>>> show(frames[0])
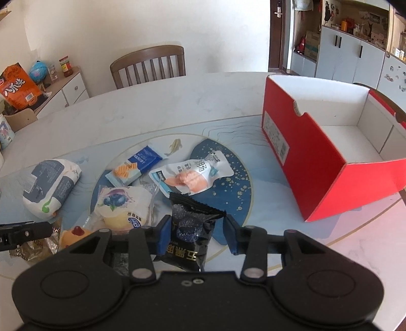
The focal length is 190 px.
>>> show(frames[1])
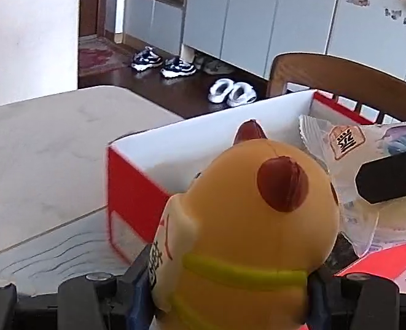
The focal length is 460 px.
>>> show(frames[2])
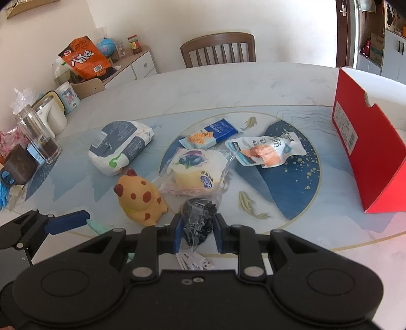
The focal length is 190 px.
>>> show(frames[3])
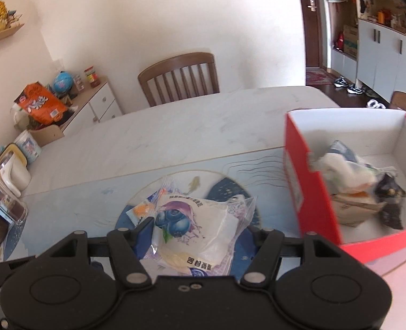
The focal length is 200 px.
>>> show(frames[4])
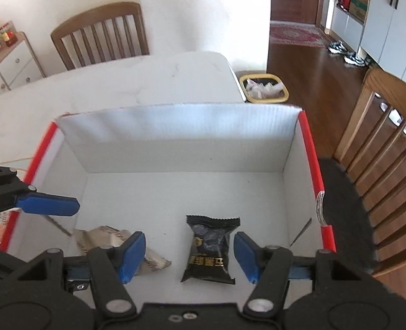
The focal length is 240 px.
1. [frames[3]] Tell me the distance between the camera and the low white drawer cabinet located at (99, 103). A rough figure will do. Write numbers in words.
one thousand twenty millimetres
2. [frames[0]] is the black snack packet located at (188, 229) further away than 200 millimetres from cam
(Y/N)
N
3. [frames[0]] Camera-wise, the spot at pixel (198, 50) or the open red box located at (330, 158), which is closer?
the open red box located at (330, 158)
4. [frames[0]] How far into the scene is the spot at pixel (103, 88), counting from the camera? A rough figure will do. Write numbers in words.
one thousand one hundred four millimetres
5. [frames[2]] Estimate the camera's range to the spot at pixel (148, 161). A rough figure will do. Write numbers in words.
three hundred sixteen millimetres
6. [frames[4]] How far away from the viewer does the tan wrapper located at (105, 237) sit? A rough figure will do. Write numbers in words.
two hundred fifteen millimetres
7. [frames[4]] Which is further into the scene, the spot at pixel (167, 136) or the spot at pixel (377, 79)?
the spot at pixel (377, 79)
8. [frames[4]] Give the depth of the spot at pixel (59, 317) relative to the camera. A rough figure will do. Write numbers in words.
forty-one millimetres
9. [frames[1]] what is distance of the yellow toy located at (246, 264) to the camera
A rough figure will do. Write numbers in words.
one hundred five millimetres
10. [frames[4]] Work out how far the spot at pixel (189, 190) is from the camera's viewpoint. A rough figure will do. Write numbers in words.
two hundred ninety-nine millimetres
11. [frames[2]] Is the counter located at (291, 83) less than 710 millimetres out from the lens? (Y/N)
Y
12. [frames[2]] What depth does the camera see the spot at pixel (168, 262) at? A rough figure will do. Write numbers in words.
one hundred ninety-seven millimetres
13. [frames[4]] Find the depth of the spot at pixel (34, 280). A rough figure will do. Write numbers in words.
sixty millimetres
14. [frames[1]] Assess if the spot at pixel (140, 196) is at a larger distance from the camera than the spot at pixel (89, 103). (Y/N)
N
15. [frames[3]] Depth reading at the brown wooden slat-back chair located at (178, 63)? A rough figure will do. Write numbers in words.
one thousand forty-eight millimetres
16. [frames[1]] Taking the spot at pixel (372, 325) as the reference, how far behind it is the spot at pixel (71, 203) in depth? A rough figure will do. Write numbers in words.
three hundred ninety-nine millimetres
